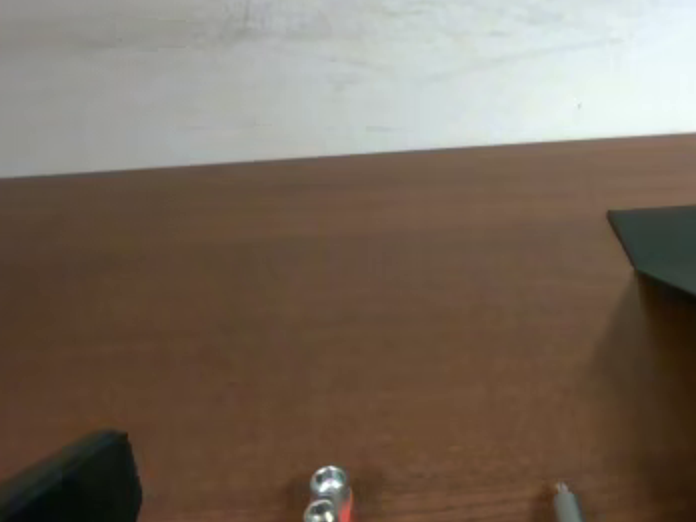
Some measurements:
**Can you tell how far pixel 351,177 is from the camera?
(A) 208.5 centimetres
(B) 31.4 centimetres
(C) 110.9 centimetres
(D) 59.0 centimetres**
(D)

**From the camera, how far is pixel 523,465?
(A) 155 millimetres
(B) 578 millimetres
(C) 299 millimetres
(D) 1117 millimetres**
(C)

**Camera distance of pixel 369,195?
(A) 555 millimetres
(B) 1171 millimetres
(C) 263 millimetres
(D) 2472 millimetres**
(A)

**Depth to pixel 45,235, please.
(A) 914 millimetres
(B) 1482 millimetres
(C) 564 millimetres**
(C)

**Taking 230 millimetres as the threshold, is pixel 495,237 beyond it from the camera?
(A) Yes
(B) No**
(A)

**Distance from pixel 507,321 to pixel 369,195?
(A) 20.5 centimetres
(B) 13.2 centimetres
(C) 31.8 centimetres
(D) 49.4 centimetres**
(A)

